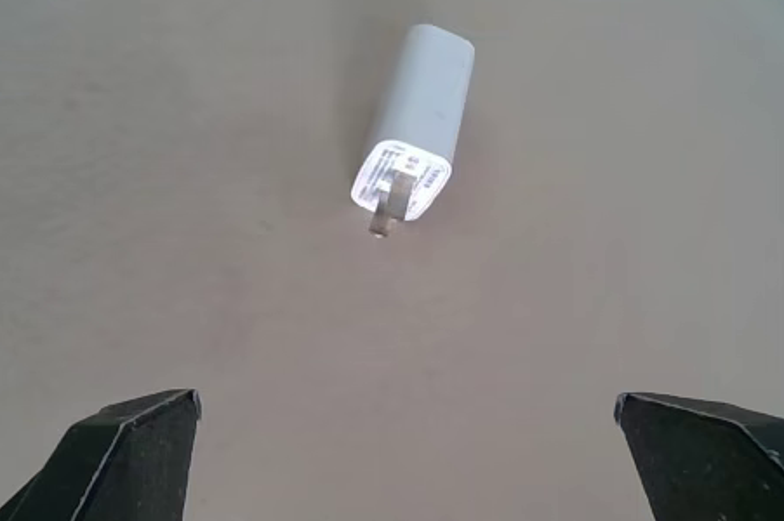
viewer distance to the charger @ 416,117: 20 cm
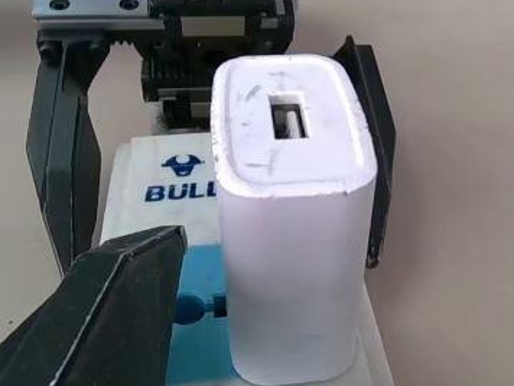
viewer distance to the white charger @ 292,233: 9 cm
